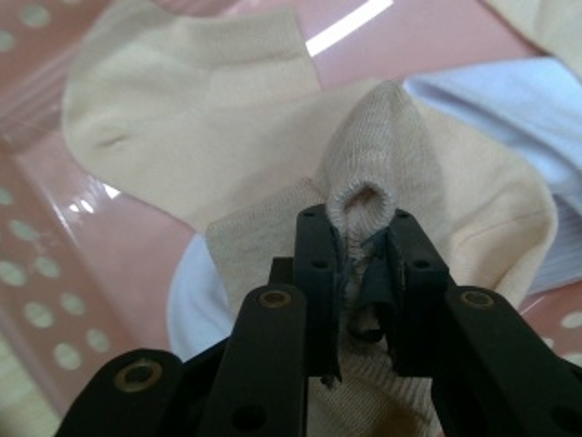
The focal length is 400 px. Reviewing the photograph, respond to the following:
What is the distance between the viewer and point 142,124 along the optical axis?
15.5cm

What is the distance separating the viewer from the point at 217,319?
0.476 feet

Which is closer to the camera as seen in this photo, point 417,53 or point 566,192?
point 566,192

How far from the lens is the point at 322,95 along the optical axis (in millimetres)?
144

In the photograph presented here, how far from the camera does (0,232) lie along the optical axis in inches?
5.14

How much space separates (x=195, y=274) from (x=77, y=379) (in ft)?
0.159

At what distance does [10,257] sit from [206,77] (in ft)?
0.294

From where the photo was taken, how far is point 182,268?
0.151 meters

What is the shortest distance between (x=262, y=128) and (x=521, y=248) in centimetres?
9.8

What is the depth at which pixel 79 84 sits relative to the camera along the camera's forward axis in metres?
0.152

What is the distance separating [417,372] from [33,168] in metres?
0.159

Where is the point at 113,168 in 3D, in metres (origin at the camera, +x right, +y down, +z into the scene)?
(-0.068, -0.019, 0.157)

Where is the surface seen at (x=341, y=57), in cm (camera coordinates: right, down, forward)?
(2.0, -6.4, 15.6)

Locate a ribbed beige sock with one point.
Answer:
[388,153]

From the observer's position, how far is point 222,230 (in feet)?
0.387

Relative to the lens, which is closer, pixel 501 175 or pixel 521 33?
pixel 501 175

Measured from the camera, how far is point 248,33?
0.153 metres
